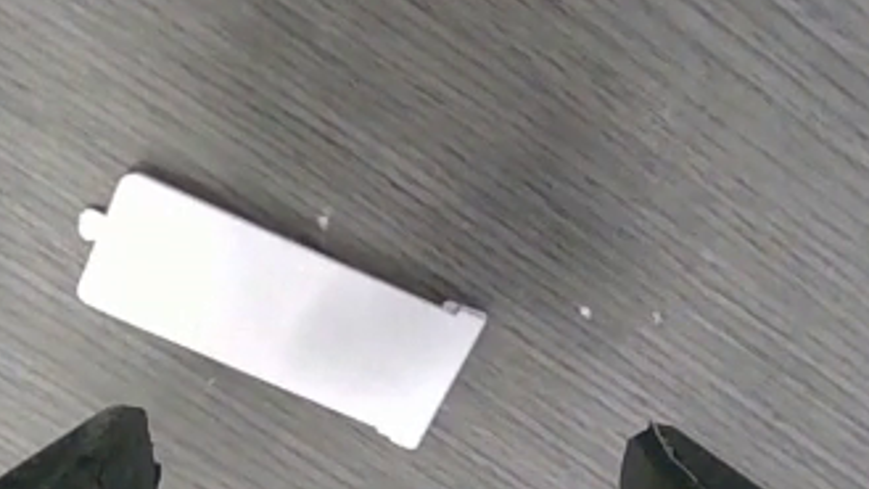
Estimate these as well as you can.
Input: the loose white battery cover at (281, 307) how wide
Answer in mm.
Output: I'd put it at 24 mm.
Input: What does the loose white battery cover at (281, 307) measure lengthwise (mm)?
Output: Somewhere around 65 mm.
Input: Along the viewing direction, how far away is the loose white battery cover at (281, 307) (mm)?
Output: Roughly 184 mm.
